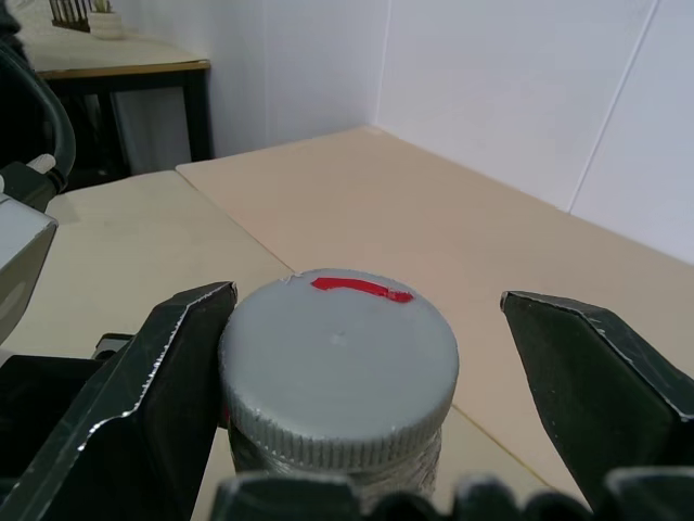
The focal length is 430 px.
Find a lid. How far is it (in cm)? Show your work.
Position in the image: (338, 359)
Edges: (220, 369), (457, 369)
Apparent size = 457 − 220 = 237 px
Physical size ≈ 4.2 cm
Distance = focal length × physical size / apparent size = 430 × 4.2 / 237 = 7.6 cm
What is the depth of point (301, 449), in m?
0.06
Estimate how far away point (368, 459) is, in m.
0.07
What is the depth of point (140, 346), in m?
0.06
